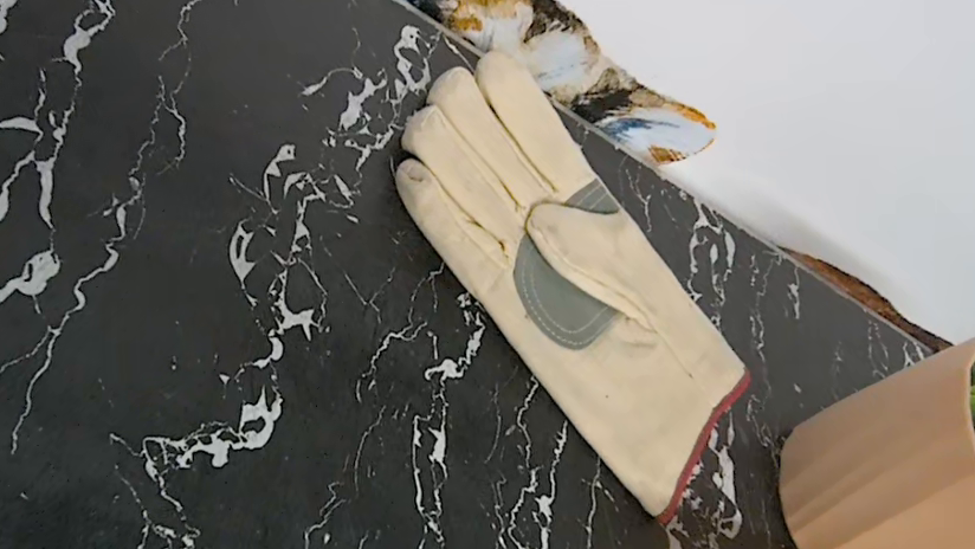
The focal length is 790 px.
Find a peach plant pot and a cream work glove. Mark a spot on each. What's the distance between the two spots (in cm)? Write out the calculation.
Peach plant pot: at (897, 524), depth ~ 41.0 cm
Cream work glove: at (518, 218), depth ~ 44.2 cm
Offset in the image plane ~ 24.5 cm
Depth offset = 44.2 - 41.0 = 3.2 cm
Total distance = sqrt(offset in the image plane**2 + depth offset**2) = sqrt(24.5**2 + 3.2**2) = 24.7 cm
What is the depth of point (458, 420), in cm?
39.2
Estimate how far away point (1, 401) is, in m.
0.30
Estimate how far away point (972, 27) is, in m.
0.44
